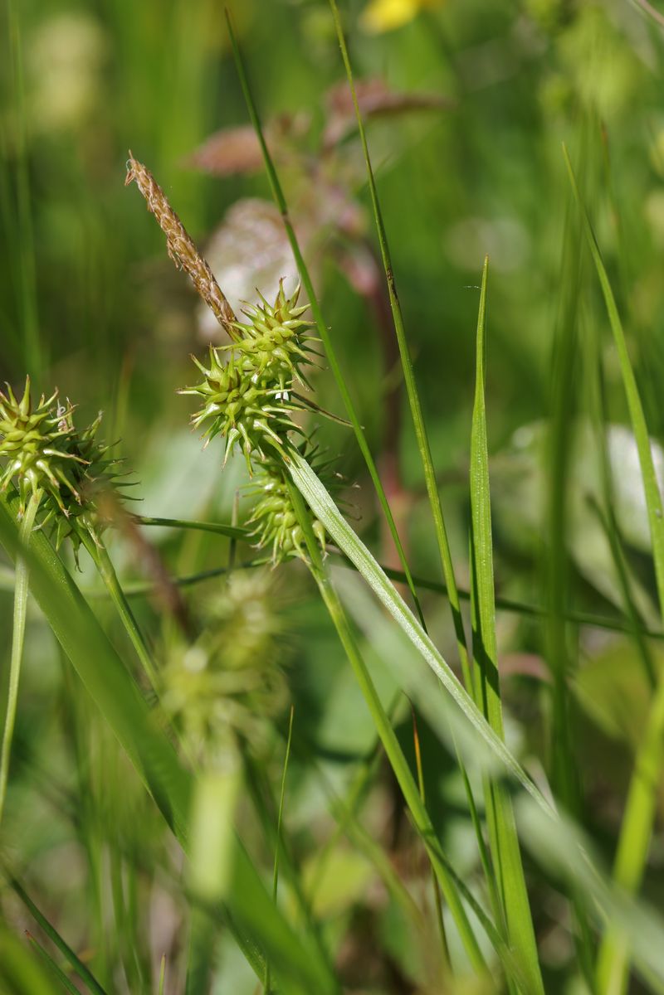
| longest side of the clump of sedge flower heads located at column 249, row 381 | 0.03 metres. |
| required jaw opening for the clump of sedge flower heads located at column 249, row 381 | 0.01 metres. |
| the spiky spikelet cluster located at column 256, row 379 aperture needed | 0.01 metres. |
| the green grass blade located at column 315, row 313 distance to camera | 0.11 metres. |
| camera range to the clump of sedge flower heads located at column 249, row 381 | 0.10 metres. |
